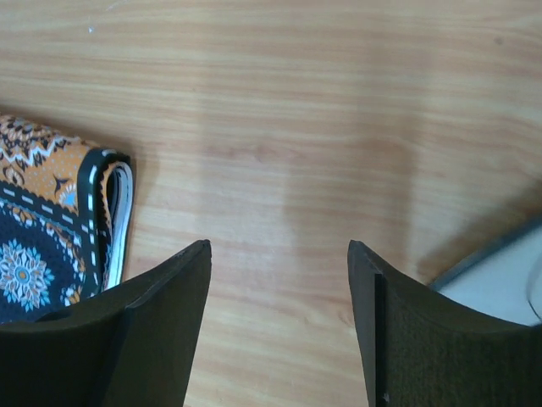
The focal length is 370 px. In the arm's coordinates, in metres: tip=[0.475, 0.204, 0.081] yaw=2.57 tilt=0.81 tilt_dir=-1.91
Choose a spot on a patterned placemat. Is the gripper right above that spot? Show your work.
Patterned placemat: at (35, 186)
Going straight down, the gripper lands at: (304, 229)
Gap right in the image ≈ -0.154 m
Gap up in the image ≈ 0.022 m
Image right, in the arm's axes = (cos(yaw), sin(yaw)) = (cos(2.57), sin(2.57)) = (-0.841, 0.541)
Image up, in the arm's axes = (-sin(yaw), cos(yaw)) = (-0.541, -0.841)
Move = gap right × image right + gap up × image up = -0.154 × (-0.841, 0.541) + 0.022 × (-0.541, -0.841) = (0.118, -0.102) m
Target = tip + move = (0.475, 0.204) + (0.118, -0.102) = (0.593, 0.102) m
Length of the move = √(0.118² + (-0.102)²) = 0.156 m
Lined up (within 0.02 m)? 0.156 ≥ 0.02, so no
